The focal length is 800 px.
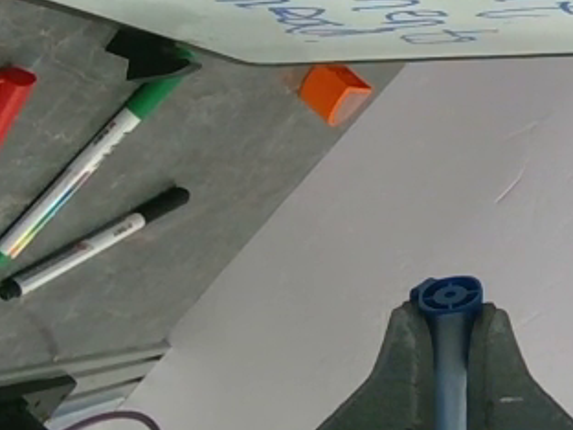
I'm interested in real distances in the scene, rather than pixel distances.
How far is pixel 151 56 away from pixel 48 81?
1.69 inches

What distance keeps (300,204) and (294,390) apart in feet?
0.628

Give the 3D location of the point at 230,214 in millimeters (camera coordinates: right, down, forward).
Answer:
(-44, -1, 710)

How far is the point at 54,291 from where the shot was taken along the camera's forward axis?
53.1 cm

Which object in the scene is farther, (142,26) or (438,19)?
(142,26)

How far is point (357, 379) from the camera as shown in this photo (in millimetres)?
821

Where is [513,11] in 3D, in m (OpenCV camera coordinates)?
(0.084, -0.076, 0.286)

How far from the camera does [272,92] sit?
580mm

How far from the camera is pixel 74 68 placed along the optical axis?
0.371 metres

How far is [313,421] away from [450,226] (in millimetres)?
245

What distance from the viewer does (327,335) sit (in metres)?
0.831

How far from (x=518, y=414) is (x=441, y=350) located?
3.0 centimetres

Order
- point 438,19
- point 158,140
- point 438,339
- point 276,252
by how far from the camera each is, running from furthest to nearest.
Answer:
point 276,252
point 158,140
point 438,19
point 438,339

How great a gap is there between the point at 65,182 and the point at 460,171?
1.596ft

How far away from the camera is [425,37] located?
1.144 feet

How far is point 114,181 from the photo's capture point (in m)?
0.487

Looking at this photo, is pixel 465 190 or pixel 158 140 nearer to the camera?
pixel 158 140

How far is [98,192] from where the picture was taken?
0.478 metres

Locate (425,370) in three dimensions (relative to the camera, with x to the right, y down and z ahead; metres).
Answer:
(0.019, 0.021, 0.107)

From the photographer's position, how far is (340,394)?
82.3 centimetres

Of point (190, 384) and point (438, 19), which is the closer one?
point (438, 19)

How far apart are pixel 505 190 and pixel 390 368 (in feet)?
2.394

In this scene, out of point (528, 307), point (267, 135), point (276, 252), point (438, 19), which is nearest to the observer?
point (438, 19)
